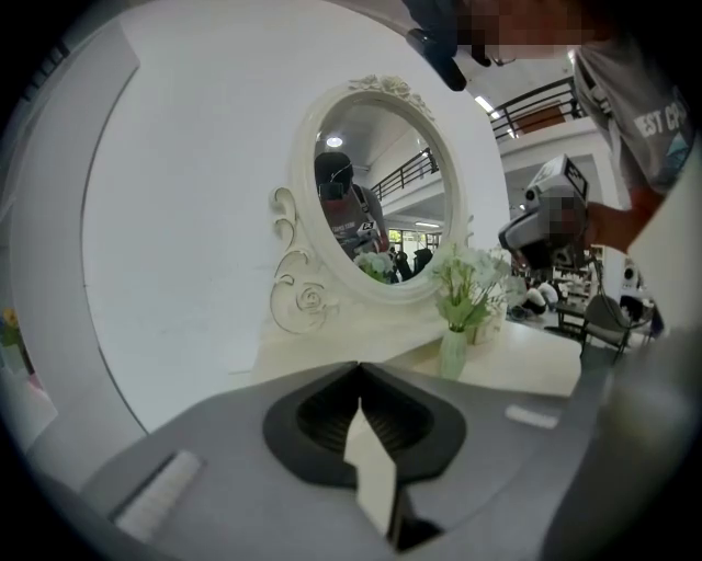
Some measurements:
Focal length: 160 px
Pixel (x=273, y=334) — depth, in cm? 30.5 cm.
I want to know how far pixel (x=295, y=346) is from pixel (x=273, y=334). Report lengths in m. 0.051 m.
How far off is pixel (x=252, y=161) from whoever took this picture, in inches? 10.1 in.
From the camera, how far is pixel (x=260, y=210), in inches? 10.9 in.
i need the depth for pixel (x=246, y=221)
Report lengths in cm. 27.4 cm.
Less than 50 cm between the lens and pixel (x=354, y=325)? Yes.
